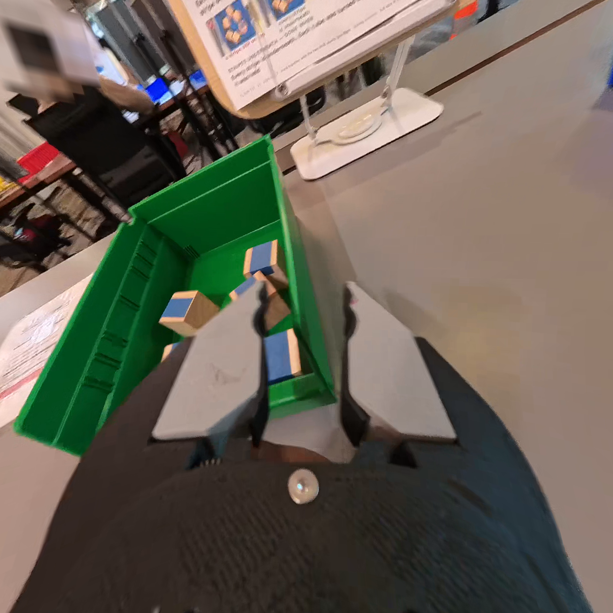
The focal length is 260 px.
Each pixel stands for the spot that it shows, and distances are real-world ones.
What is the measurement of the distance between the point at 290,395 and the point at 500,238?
0.744 feet

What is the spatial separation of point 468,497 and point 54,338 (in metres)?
0.60

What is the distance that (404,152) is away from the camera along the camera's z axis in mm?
356

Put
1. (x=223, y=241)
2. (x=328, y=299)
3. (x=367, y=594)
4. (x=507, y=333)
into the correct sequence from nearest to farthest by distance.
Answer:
(x=367, y=594) < (x=507, y=333) < (x=328, y=299) < (x=223, y=241)

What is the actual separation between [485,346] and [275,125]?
205.2 centimetres

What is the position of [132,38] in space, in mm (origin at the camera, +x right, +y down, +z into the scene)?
(-846, -1302, 1249)

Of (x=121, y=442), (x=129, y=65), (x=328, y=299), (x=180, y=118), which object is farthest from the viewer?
(x=180, y=118)

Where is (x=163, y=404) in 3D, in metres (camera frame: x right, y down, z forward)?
(-0.038, 0.026, 0.069)

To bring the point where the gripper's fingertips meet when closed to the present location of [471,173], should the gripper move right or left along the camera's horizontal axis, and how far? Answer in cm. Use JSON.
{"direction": "right", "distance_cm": 18.3}

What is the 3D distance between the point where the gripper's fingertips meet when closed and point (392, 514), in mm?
119

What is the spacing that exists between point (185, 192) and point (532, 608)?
0.38 metres

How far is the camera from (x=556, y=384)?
159mm

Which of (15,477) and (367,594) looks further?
(15,477)

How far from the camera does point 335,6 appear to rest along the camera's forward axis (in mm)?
266

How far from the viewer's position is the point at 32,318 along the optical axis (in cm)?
52.0

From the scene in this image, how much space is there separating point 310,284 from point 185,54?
161.8cm

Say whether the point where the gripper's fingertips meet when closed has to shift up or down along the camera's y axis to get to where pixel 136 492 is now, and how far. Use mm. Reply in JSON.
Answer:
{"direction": "down", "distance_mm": 52}

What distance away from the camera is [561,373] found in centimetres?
16.1

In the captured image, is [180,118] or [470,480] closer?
[470,480]

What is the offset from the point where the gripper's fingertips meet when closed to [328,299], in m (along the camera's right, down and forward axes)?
(0.022, 0.007, 0.112)

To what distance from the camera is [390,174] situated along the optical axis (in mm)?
340

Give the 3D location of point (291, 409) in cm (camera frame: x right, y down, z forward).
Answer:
(-1.1, 7.3, 18.4)

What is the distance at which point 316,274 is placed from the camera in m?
0.29

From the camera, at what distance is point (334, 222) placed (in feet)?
1.08

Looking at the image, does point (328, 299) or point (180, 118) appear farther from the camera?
point (180, 118)

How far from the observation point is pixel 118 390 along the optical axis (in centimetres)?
23.1

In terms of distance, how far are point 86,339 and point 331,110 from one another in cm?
59.1
